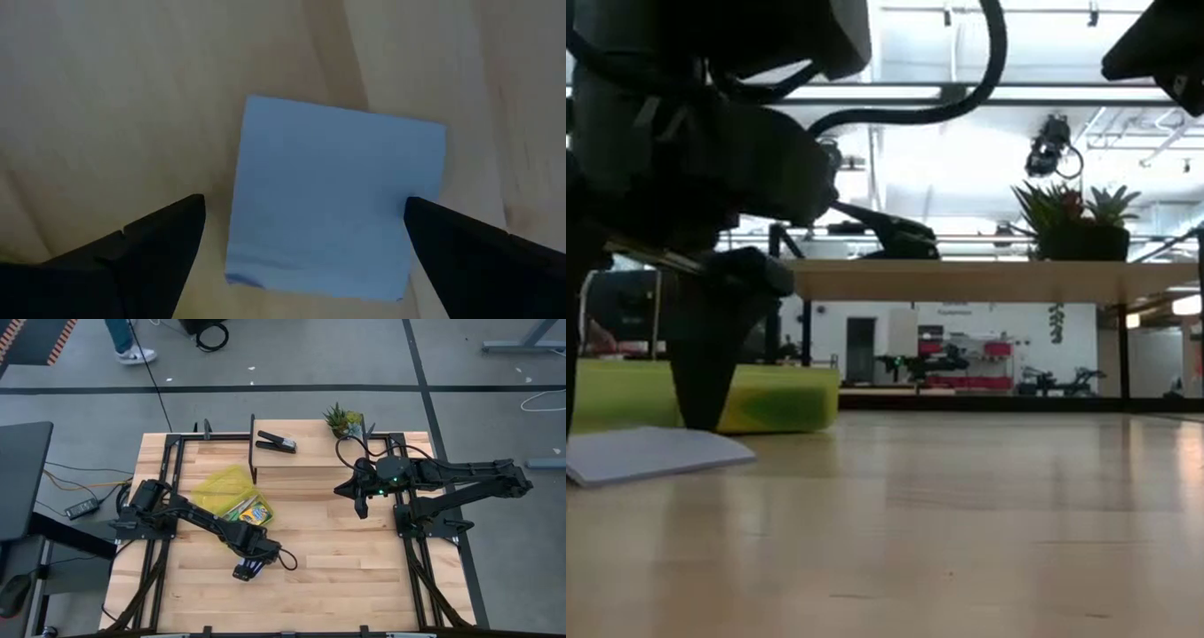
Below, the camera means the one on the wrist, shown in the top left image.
<question>For this image, determine the depth of the pale blue notepad at pixel x=332, y=200. A rough figure will do.</question>
<answer>11 centimeters</answer>
